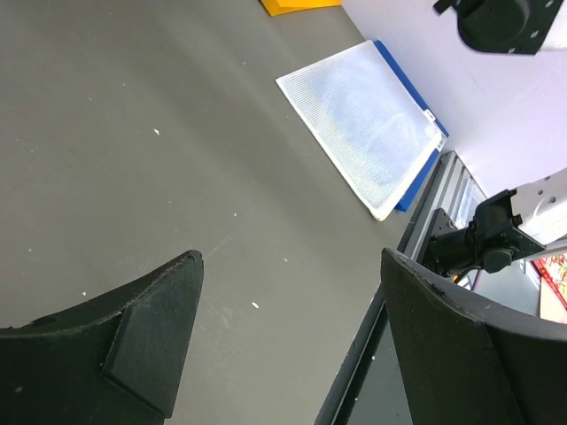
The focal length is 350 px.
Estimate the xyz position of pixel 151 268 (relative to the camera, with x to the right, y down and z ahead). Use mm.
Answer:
(-111, 45, 278)

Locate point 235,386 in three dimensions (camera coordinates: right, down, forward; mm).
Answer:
(-44, 146, 289)

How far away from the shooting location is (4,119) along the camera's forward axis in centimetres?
24.9

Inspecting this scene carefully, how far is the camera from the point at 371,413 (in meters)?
0.370

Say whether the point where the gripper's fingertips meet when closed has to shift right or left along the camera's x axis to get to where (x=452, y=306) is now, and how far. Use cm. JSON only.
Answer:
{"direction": "right", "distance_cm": 4.0}

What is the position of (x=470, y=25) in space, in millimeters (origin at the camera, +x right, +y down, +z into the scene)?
(136, -140, 255)

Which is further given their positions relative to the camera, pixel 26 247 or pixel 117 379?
pixel 26 247

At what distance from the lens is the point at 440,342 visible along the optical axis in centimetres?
8.8

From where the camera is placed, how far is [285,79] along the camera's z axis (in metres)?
0.470

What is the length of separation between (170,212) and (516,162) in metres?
0.721

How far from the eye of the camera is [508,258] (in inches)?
17.45

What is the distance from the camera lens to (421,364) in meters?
0.101

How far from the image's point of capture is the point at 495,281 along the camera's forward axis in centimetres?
66.7

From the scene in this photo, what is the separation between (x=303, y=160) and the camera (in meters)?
0.437

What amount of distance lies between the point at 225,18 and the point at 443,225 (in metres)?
0.464

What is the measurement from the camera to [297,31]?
52.7 centimetres

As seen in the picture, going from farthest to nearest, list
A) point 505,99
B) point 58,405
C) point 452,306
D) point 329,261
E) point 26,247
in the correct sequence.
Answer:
point 505,99, point 329,261, point 26,247, point 452,306, point 58,405

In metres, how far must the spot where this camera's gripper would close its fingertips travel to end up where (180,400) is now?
0.185

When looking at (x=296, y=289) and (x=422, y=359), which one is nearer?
(x=422, y=359)

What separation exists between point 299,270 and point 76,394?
1.037 ft

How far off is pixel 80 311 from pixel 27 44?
29.6cm

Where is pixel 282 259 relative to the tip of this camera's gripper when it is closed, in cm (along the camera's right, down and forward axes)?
(-0.7, 3.0, 21.6)

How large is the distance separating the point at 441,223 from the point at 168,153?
463mm

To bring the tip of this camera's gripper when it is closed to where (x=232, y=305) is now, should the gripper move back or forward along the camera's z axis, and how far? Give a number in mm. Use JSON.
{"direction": "forward", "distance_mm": 163}

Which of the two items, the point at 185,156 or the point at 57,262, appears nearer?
the point at 57,262

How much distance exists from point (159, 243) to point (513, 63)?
68.0 cm

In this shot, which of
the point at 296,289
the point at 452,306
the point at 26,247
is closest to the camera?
the point at 452,306
